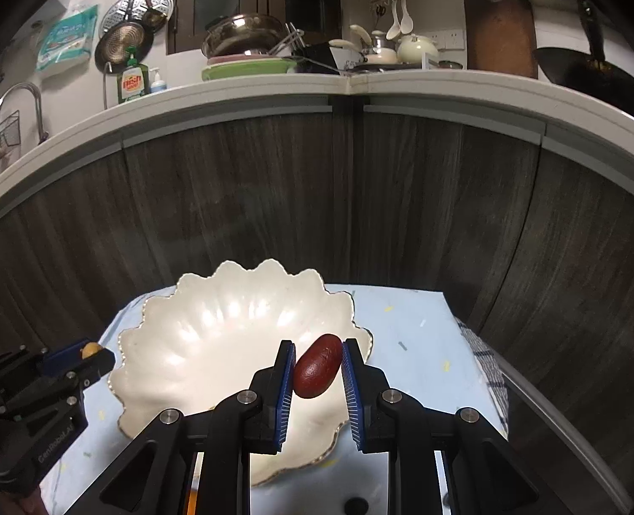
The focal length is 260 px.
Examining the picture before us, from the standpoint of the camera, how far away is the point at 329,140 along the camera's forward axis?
1.631 ft

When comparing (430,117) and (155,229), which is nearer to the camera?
(430,117)

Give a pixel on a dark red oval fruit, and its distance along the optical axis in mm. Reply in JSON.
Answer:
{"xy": [317, 371], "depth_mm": 100}

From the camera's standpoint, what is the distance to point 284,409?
7.4 centimetres

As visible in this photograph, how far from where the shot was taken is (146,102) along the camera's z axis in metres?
0.286

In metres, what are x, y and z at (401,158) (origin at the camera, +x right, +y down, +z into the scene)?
(0.146, -0.174, 0.411)

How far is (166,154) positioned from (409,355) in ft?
1.561

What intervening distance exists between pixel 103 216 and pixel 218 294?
0.273m

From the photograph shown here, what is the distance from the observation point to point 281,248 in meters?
0.565

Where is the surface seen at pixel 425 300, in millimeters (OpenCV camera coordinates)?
(165, 63, 365)

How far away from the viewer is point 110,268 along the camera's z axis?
1.260 feet

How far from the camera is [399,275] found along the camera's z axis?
1.666ft

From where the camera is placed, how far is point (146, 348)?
0.838ft

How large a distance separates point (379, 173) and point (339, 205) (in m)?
0.135

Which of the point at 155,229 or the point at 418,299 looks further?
the point at 155,229

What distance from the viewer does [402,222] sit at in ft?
1.513

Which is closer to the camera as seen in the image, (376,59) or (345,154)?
(345,154)

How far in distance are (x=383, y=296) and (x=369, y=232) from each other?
21.3cm

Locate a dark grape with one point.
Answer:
(356, 507)
